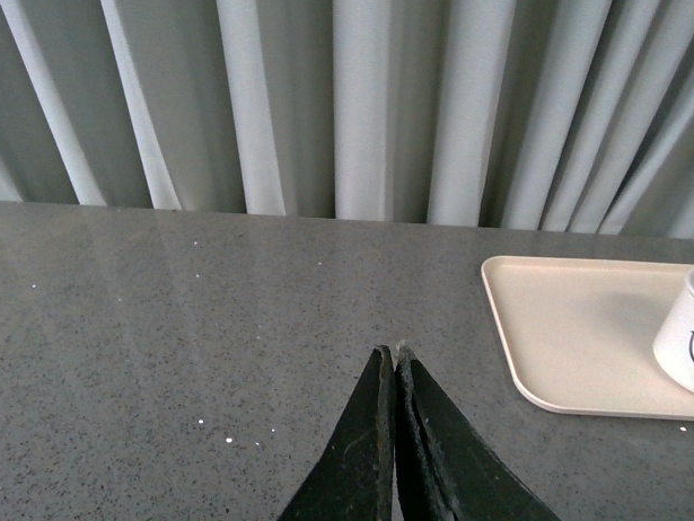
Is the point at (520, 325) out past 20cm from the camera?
yes

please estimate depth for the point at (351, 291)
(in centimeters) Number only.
49.4

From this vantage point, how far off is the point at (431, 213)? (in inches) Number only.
25.0

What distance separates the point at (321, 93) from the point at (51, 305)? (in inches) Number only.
15.5

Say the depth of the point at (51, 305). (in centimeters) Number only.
47.1

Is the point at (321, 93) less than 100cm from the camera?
yes

